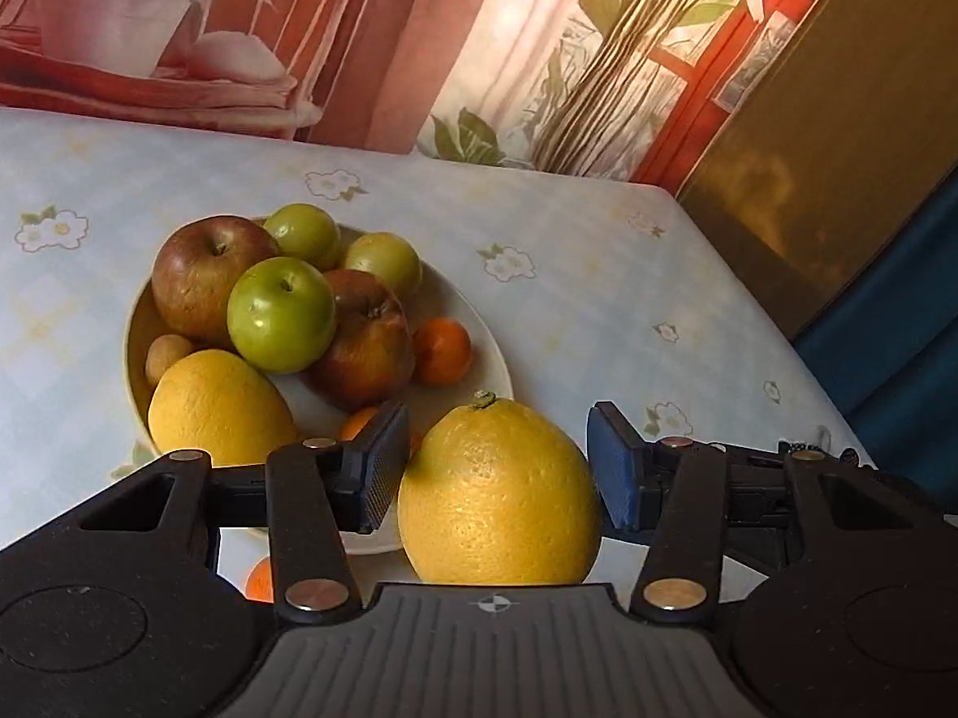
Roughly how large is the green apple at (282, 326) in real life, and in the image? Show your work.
Physical size ≈ 4.5 cm
Endpoints: (282, 257), (282, 372)
Size in pixels = 372 - 257 = 115 px
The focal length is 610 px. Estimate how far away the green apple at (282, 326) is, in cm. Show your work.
Distance from the camera = focal length × physical size / size in pixels = 610 × 4.5 / 115 = 23.9 cm
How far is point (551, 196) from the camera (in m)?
0.543
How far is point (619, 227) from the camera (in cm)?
55.3
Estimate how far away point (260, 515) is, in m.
0.090
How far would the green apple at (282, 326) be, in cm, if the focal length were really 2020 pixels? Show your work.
Distance from the camera = focal length × physical size / size in pixels = 2020 × 4.5 / 115 = 79.0 cm
